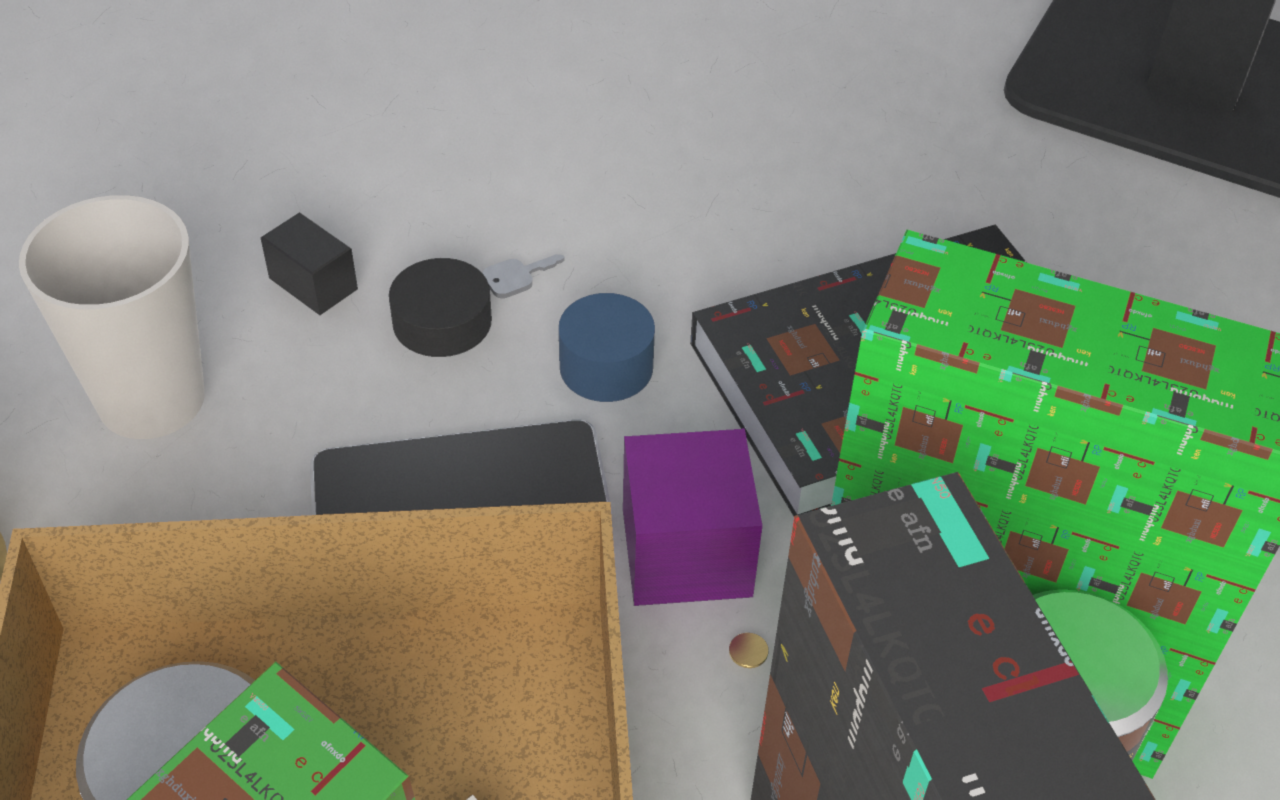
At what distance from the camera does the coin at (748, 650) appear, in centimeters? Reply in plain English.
The range from the camera to the coin at (748, 650) is 74.8cm.
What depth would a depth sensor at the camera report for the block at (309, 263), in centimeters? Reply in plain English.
The distance between the camera and the block at (309, 263) comes out to 86.7cm.
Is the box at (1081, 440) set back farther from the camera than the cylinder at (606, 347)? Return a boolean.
False
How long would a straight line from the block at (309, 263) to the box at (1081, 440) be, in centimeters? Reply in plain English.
The block at (309, 263) and the box at (1081, 440) are 45.3cm apart.
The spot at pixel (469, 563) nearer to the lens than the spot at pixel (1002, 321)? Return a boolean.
False
